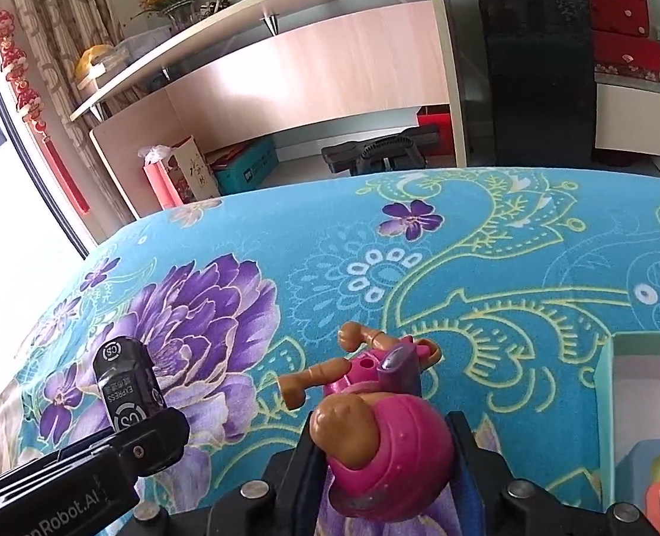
> Is the point at (x=498, y=520) nearer the camera than the point at (x=373, y=256), or is it the reverse? Reply in plain English.
The nearer one is the point at (x=498, y=520).
> Between the point at (x=641, y=491) and the point at (x=163, y=111), what's closest to the camera? Reply in plain English.
The point at (x=641, y=491) is the nearer one.
> Distance of the point at (x=412, y=419) from the lens? Reply in plain English.
Looks like 82 mm.
> What is the direct line distance between the point at (x=80, y=315) and the point at (x=163, y=111)? Reply in plain English.
roughly 1398 mm
> In the actual world, the point at (x=139, y=177) is how far from the point at (x=412, y=419)? Reply in plain English.
Approximately 1524 mm.
